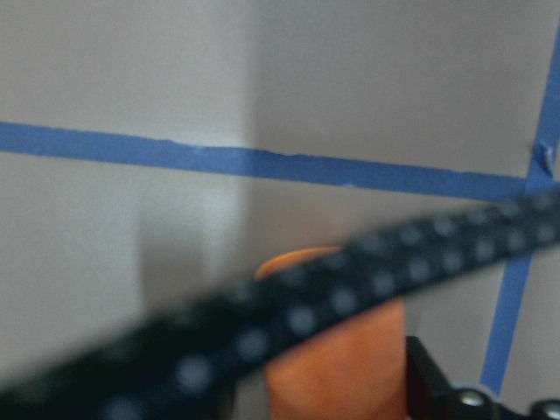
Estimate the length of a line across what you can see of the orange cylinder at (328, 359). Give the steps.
Real size ~ 4.5 cm
Endpoints: (276, 359), (405, 359)
Size in pixels = 405 - 276 = 129 px
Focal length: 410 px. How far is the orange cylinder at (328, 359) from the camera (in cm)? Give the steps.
Depth = focal length * real size / size in pixels = 410 * 4.5 / 129 = 14.3 cm
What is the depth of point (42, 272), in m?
0.150
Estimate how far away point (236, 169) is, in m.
0.149
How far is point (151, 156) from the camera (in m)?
0.146
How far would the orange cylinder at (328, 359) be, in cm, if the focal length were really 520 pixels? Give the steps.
Depth = focal length * real size / size in pixels = 520 * 4.5 / 129 = 18.1 cm
